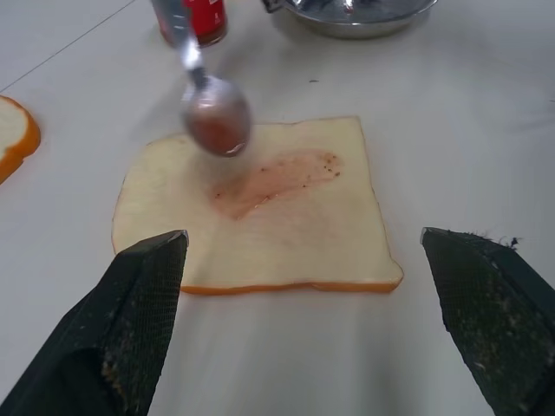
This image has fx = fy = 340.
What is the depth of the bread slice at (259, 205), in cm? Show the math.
Real span: about 13.3 cm
Edges: (115, 207), (377, 204)
Apparent span = sqrt((377 - 115)^2 + (207 - 204)^2) = 262 px
Depth = focal length * real span / apparent span = 340 * 13.3 / 262 = 17.3 cm
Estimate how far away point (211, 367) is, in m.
0.133
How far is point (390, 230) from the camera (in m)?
0.169
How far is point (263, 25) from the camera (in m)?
0.294
